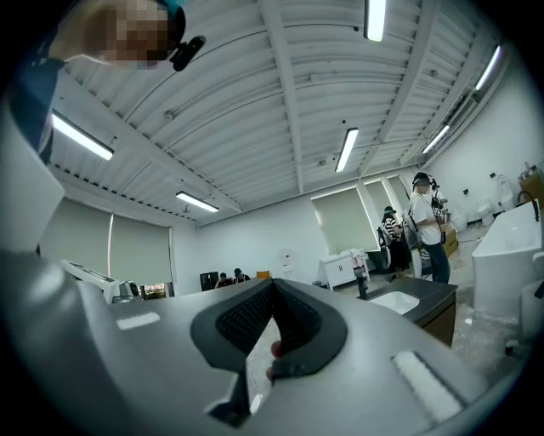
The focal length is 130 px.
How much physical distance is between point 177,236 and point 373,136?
18.581 ft

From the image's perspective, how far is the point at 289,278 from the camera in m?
2.940

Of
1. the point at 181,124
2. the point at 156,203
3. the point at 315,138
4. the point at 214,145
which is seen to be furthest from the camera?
the point at 156,203

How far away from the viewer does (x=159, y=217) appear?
286.1cm

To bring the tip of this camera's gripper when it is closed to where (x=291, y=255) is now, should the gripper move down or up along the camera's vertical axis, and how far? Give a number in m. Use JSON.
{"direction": "down", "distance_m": 1.007}

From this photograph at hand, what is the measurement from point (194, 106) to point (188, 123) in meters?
0.246

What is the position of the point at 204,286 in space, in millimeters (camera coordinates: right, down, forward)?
(-1988, 2028, 3150)

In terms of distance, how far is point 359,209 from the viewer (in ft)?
10.851

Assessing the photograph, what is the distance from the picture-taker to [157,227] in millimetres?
2899

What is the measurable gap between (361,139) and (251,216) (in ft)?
11.367

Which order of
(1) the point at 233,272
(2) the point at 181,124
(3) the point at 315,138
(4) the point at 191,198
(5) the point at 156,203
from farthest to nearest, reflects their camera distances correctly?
1. (1) the point at 233,272
2. (5) the point at 156,203
3. (4) the point at 191,198
4. (3) the point at 315,138
5. (2) the point at 181,124

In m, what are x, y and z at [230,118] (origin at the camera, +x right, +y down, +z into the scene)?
(-0.539, -1.217, 1.341)

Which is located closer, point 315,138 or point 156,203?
point 315,138

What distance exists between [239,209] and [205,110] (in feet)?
8.910

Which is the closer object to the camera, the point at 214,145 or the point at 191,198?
the point at 214,145

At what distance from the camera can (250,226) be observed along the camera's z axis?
3.836m

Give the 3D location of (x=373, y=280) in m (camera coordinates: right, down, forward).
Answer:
(2.239, 1.453, 2.270)

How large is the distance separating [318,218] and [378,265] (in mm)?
1970

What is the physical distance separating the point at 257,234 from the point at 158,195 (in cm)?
273.9

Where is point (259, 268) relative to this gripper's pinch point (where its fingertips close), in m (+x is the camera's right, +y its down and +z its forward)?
(-0.389, 1.435, 3.344)

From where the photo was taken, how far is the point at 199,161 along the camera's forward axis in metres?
1.860

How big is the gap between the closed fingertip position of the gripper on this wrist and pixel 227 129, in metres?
1.925

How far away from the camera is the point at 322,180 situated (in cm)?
344.2

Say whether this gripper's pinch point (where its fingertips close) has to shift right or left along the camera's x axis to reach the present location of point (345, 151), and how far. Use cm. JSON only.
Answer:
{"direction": "right", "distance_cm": 122.7}

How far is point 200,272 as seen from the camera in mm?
3758

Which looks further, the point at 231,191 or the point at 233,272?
the point at 233,272

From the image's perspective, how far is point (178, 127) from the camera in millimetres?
1192
